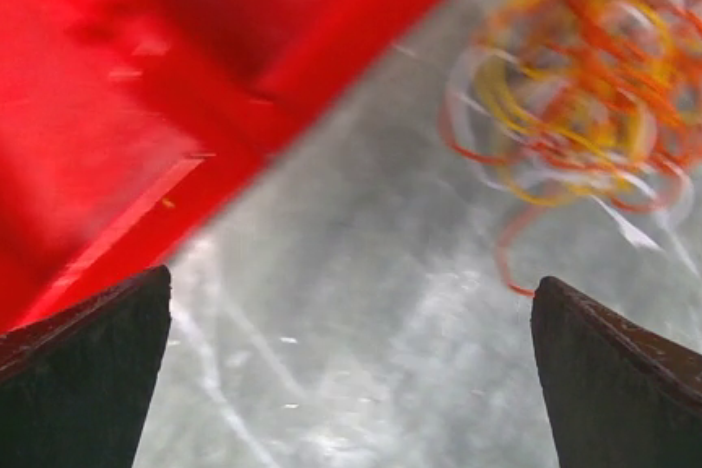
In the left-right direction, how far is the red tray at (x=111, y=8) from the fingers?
Left: 6.8 centimeters.

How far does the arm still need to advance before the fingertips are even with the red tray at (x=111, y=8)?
7.2 centimeters.

